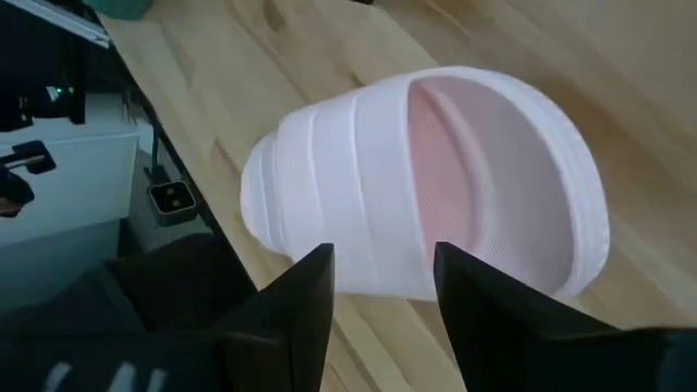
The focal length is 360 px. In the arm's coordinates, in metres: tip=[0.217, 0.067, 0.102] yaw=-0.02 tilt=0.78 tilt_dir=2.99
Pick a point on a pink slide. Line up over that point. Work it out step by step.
Pink slide: pixel (437, 173)
Spot straight below the gripper: (476, 215)
Error right in the image ≈ -0.017 m
Error up in the image ≈ 0.016 m
Image right, in the arm's axes = (cos(yaw), sin(yaw)) = (cos(-0.02), sin(-0.02)) = (1.000, -0.020)
Image up, in the arm's axes = (-sin(yaw), cos(yaw)) = (0.020, 1.000)
Move = error right × image right + error up × image up = -0.017 × (1.000, -0.020) + 0.016 × (0.020, 1.000) = (-0.017, 0.016) m
Target = tip + move = (0.217, 0.067) + (-0.017, 0.016) = (0.200, 0.083) m
Length of the move = √((-0.017)² + 0.016²) = 0.023 m
Lined up before the move (within 0.02 m)? 0.023 ≥ 0.02, so no
